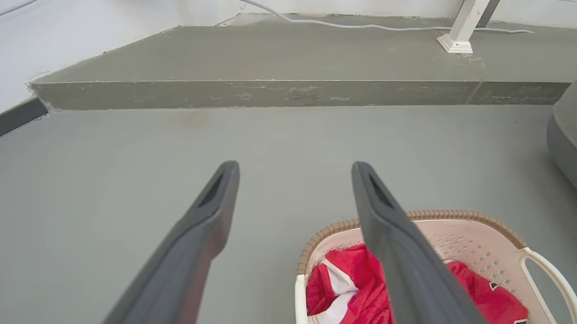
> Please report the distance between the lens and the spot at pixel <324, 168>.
0.558 metres
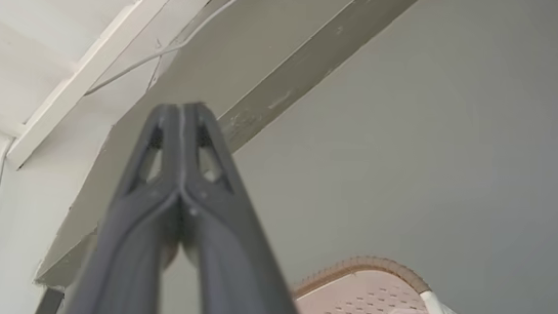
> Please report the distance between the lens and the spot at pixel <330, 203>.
0.685 metres
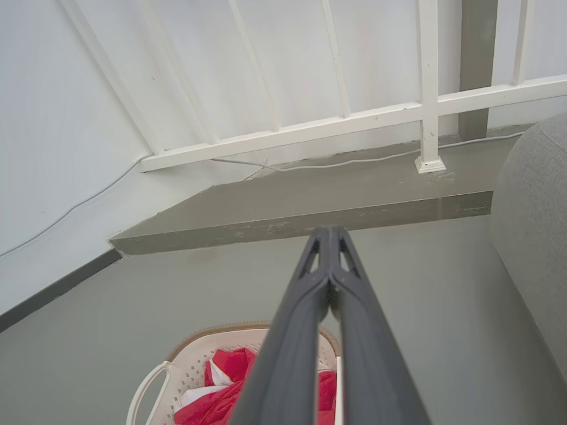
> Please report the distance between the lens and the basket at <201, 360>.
0.497 metres
